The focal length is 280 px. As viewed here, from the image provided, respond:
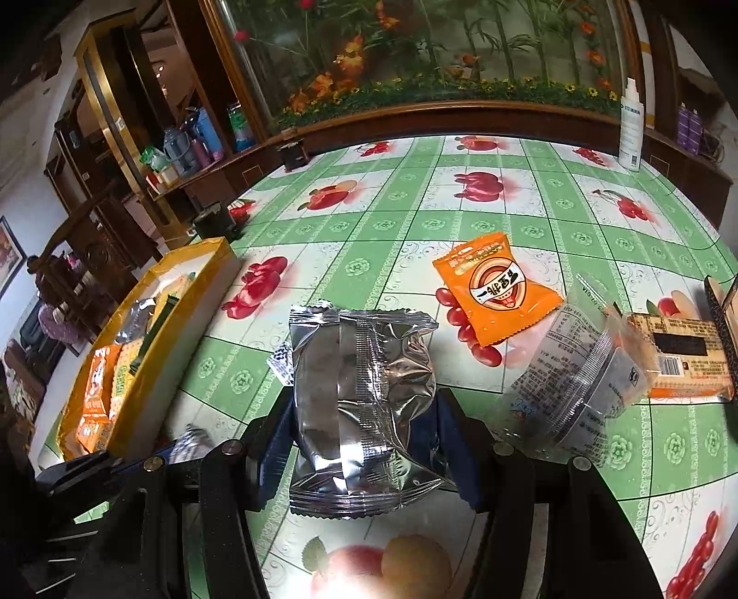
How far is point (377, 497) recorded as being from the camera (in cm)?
8.9

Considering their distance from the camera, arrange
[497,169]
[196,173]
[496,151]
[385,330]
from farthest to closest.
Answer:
[196,173], [496,151], [497,169], [385,330]

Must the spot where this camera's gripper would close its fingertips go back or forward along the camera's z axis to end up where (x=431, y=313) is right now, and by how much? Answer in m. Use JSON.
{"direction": "forward", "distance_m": 0.063}

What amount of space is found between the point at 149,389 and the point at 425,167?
0.432m

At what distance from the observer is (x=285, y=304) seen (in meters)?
0.242

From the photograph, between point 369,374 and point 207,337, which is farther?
point 207,337

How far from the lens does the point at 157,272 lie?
13.29 inches

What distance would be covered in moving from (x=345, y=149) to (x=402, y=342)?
1.884 ft

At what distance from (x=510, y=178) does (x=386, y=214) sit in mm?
179

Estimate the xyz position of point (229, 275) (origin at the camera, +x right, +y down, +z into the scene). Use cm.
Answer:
(-15.0, -4.7, 28.7)

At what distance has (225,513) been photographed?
50mm

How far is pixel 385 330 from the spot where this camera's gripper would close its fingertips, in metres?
0.033

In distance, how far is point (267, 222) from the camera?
377mm

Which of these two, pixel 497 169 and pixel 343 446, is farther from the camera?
pixel 497 169

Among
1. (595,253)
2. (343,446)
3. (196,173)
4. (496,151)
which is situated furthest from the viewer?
(196,173)

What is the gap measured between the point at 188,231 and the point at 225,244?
2.004m

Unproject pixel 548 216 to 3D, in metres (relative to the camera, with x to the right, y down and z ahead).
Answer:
(0.188, -0.104, 0.233)

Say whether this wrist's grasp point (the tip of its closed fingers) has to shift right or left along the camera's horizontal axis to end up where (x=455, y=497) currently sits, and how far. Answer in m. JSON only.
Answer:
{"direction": "right", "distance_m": 0.044}

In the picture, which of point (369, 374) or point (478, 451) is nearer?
point (478, 451)

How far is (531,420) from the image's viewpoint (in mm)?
109

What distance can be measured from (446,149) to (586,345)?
43.2cm

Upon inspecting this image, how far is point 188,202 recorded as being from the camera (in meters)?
1.660

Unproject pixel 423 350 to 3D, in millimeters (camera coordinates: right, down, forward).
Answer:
(25, 14, 118)

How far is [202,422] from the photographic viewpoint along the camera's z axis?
181 mm

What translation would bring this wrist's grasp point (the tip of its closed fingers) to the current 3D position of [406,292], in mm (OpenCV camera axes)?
(30, -55, 83)

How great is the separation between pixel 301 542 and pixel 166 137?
6.458 ft

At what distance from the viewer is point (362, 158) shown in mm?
469
